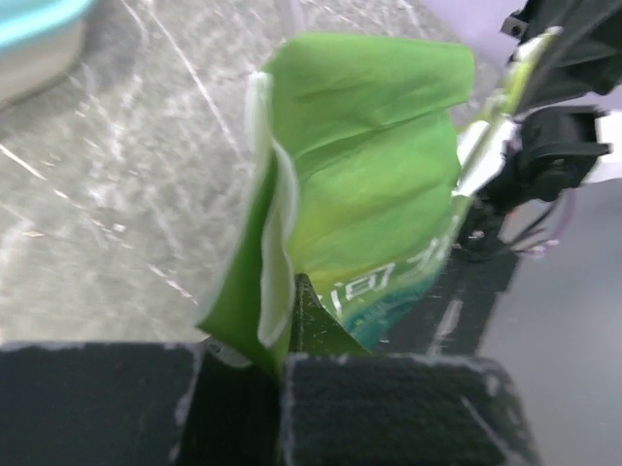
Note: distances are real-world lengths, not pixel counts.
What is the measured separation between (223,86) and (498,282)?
1.337 feet

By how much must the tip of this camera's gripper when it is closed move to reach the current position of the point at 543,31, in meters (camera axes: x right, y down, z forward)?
(0.124, -0.121, 0.040)

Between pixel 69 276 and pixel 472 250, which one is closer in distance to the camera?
pixel 69 276

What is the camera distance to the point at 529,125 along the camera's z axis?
1.369 ft

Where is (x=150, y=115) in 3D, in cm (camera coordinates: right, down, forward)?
(-16.3, -12.3, 38.6)

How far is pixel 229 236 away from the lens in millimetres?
374

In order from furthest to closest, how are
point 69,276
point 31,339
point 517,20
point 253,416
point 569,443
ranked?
1. point 569,443
2. point 69,276
3. point 31,339
4. point 517,20
5. point 253,416

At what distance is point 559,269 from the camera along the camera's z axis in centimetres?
52.3

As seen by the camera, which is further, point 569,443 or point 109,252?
point 569,443

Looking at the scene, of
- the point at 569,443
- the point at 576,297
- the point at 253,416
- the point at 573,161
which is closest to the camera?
the point at 253,416

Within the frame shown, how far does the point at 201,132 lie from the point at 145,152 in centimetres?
6.2

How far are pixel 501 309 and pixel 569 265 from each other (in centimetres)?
15.7

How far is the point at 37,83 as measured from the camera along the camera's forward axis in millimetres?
341

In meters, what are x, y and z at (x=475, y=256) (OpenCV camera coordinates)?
(0.205, 0.026, 0.467)

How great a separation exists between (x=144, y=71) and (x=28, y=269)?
22.9 cm

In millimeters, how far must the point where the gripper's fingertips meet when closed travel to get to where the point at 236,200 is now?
255

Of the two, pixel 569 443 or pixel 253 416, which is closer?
pixel 253 416

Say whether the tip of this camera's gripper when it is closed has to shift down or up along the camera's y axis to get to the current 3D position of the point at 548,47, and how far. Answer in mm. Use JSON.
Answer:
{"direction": "up", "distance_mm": 109}

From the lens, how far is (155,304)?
33.0cm

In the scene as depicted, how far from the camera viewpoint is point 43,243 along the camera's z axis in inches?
12.37

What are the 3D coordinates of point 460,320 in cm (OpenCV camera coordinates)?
(17.3, 9.8, 43.4)

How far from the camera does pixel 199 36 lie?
0.441 metres

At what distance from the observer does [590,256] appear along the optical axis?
55.6 cm

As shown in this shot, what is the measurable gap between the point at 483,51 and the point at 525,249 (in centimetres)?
36.8

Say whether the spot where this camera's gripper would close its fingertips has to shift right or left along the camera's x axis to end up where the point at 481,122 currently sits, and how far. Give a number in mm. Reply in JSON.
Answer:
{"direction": "right", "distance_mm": 94}

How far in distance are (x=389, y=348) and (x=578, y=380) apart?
0.273m

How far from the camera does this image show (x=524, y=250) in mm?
510
